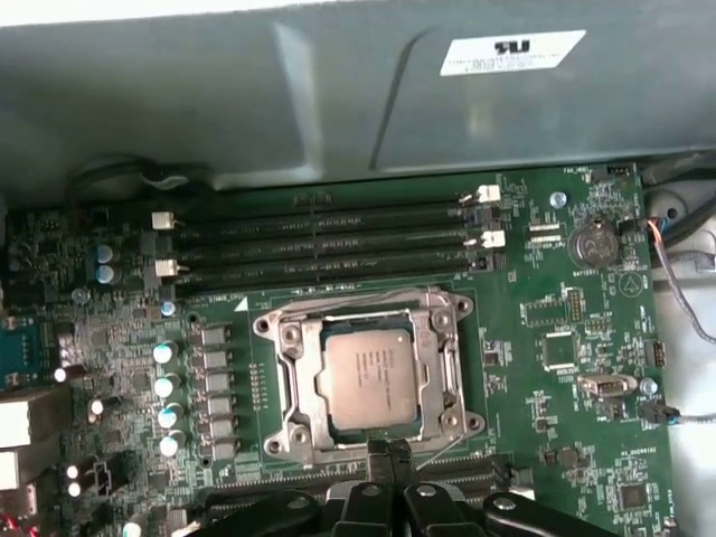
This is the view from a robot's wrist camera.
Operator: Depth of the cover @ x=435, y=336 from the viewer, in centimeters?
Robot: 20.2 cm.
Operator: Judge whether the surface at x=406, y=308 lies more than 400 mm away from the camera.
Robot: Nope.
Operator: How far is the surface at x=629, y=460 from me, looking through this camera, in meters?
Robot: 0.213 m.
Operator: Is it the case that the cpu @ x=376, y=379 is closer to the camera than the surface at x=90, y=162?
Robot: Nope.
